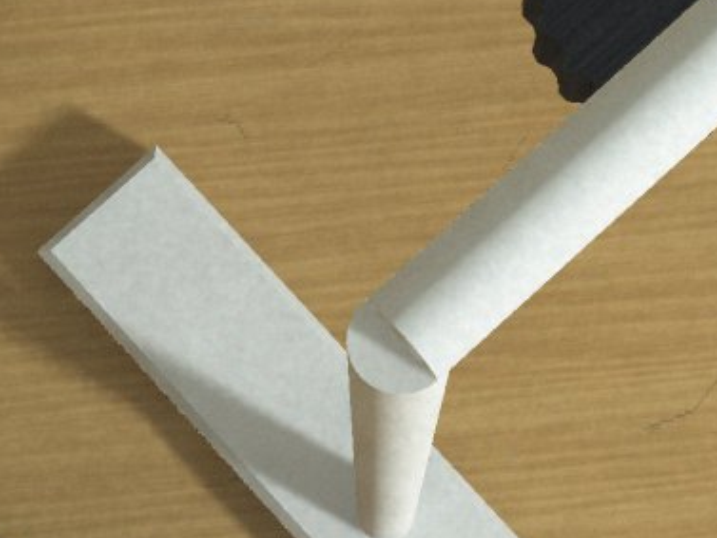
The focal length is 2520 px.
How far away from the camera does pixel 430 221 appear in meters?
0.480

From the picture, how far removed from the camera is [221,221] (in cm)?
46.9

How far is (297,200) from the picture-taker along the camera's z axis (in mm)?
481

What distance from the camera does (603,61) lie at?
1.056 feet

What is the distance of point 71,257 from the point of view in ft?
1.533

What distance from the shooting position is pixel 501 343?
0.476 metres

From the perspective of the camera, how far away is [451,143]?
19.01 inches

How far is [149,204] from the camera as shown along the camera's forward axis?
1.538ft

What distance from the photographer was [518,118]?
0.484 meters
